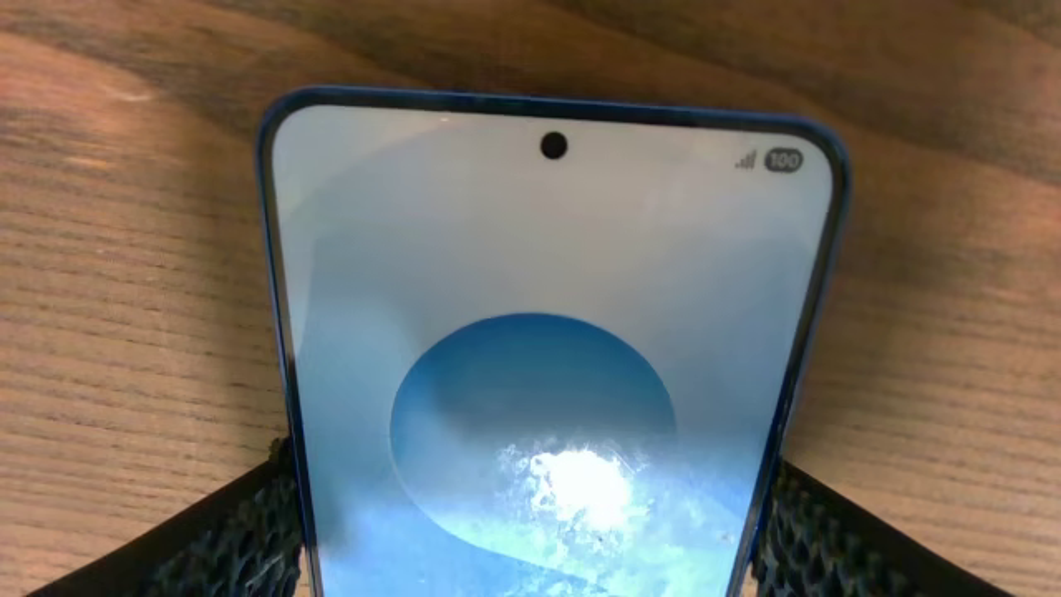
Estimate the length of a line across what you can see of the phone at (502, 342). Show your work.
Real size ≈ 7.6 cm
Endpoints: (279, 342), (808, 342)
Size in the image = 808 - 279 = 529 px
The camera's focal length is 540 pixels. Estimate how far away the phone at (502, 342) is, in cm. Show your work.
Depth = focal length × real size / size in the image = 540 × 7.6 / 529 = 7.8 cm
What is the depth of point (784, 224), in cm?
7.0
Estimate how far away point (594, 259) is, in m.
0.072
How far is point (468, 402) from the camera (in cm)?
7.9
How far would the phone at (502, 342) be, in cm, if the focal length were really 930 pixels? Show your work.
Depth = focal length × real size / size in the image = 930 × 7.6 / 529 = 13.4 cm
